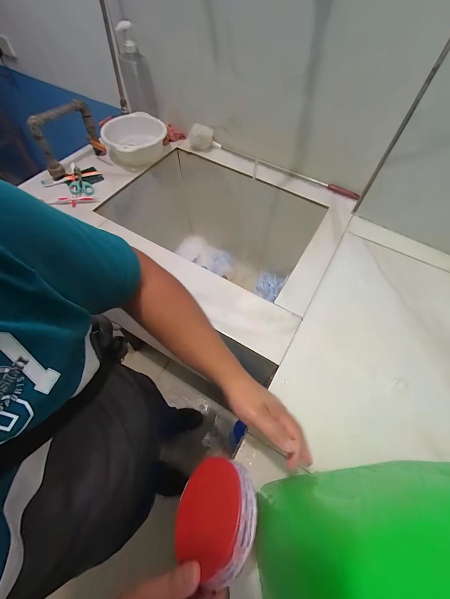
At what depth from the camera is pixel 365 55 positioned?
0.647m

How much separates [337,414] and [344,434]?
0.129 feet

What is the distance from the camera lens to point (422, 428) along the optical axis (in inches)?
19.63

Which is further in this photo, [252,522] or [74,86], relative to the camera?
[74,86]

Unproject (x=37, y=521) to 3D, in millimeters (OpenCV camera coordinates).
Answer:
(-178, 211, 244)

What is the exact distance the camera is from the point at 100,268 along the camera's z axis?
0.996 feet

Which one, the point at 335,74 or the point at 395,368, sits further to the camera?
the point at 335,74

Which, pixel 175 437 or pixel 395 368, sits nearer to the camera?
pixel 395 368

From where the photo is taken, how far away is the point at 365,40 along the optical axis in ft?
1.994

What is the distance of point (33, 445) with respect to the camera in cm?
23.9

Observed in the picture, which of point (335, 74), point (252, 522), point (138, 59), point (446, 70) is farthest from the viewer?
point (138, 59)

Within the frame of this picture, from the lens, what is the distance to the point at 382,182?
0.676 metres

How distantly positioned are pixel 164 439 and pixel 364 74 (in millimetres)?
1543

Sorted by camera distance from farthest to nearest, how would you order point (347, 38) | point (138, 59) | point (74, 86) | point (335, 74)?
point (74, 86) > point (138, 59) > point (335, 74) > point (347, 38)

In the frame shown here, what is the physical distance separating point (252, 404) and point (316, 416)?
0.303 metres

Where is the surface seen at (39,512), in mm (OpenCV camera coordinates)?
(-177, 203, 244)

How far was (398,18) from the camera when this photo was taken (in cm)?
56.9

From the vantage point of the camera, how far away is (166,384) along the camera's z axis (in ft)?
4.361

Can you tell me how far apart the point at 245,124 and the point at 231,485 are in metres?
0.970

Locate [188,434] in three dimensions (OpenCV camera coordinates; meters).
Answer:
(-0.177, 0.652, 1.242)

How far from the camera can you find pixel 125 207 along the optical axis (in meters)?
1.056

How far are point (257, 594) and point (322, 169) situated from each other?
1192 mm

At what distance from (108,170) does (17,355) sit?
838mm
